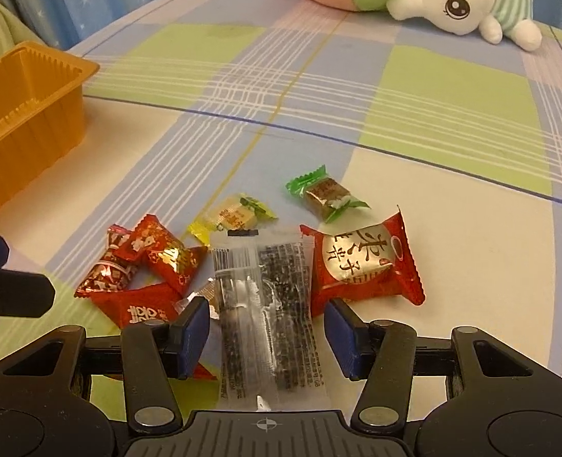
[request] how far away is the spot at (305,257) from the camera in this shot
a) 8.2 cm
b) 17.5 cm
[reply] b
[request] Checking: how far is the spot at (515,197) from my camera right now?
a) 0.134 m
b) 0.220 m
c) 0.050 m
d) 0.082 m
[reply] b
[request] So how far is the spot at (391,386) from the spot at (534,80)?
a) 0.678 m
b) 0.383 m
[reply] b
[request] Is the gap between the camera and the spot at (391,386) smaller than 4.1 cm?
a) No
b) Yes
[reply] a
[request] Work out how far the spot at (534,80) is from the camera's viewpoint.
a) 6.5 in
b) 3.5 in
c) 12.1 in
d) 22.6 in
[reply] c
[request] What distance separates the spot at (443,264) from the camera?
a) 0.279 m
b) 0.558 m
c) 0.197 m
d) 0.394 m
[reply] c
